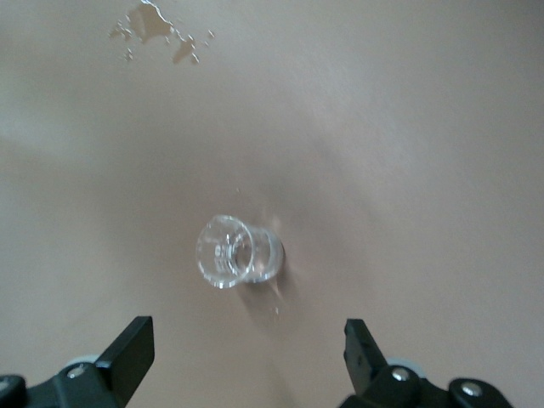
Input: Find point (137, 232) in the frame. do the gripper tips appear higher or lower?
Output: lower
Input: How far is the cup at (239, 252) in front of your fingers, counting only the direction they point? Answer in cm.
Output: roughly 12.5 centimetres
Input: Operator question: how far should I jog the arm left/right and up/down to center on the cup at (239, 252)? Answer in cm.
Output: 1.8 centimetres left, 0.5 centimetres up
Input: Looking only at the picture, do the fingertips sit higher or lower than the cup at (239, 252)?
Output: lower
